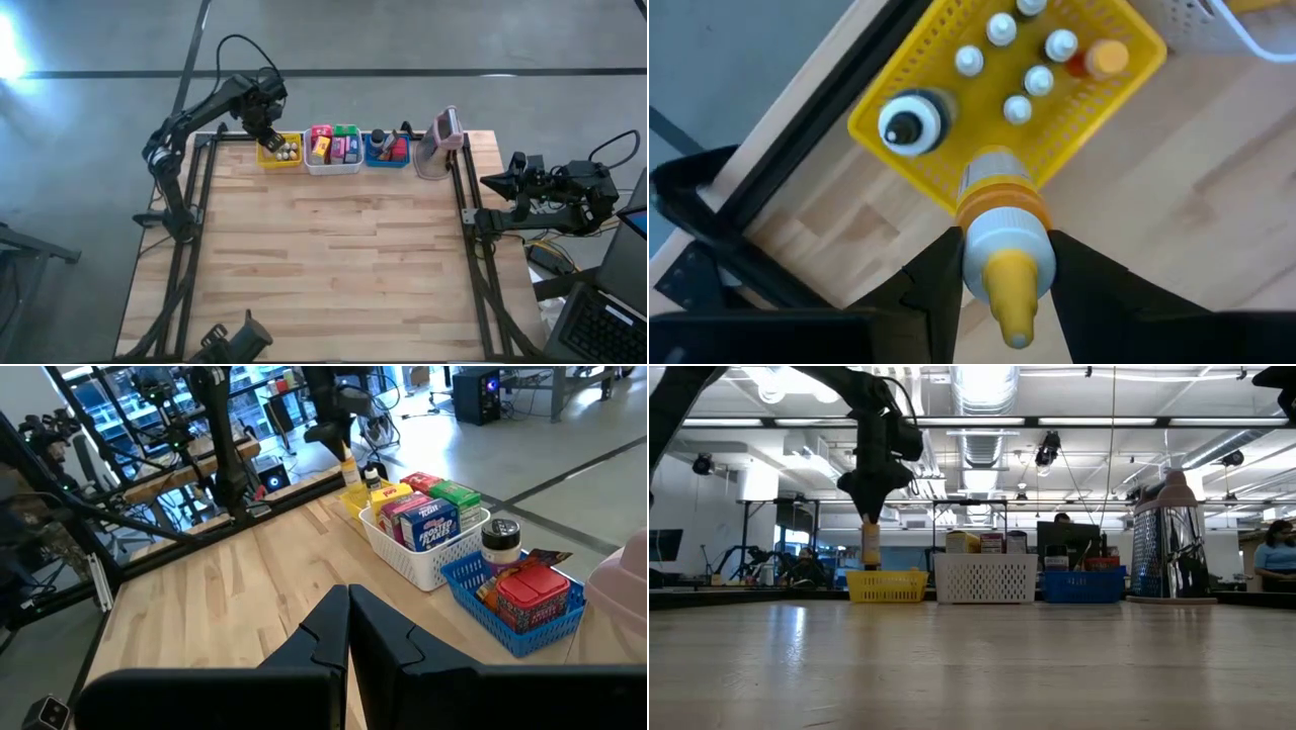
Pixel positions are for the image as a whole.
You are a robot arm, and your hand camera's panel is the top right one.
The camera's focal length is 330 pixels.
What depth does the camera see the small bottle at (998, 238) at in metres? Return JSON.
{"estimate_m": 0.091}
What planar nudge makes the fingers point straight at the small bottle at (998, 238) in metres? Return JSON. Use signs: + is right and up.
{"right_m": -0.004, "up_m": 0.010}
